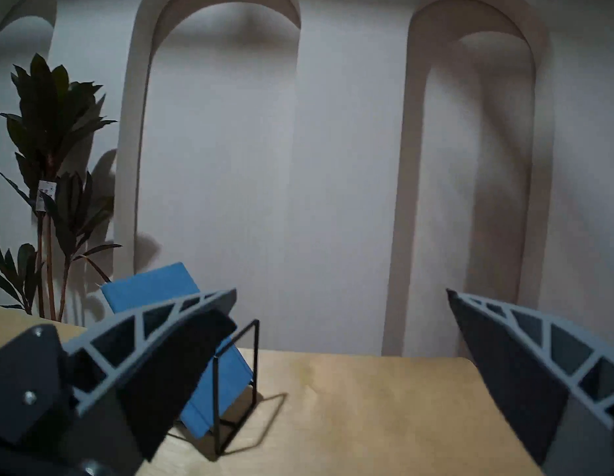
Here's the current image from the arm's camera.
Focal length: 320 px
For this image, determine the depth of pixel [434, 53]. That's 1492 mm.
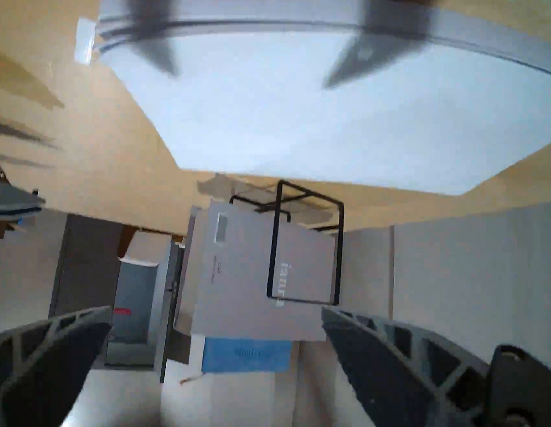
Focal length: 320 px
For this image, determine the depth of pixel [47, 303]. That's 3164 mm.
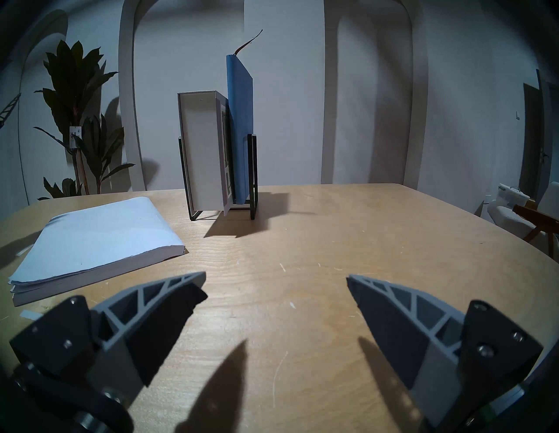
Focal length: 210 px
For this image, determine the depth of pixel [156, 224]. That's 309 mm.
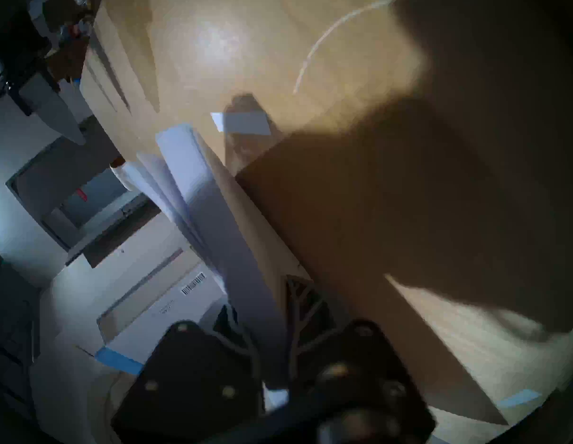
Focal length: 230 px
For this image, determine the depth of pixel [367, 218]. That's 94 mm.
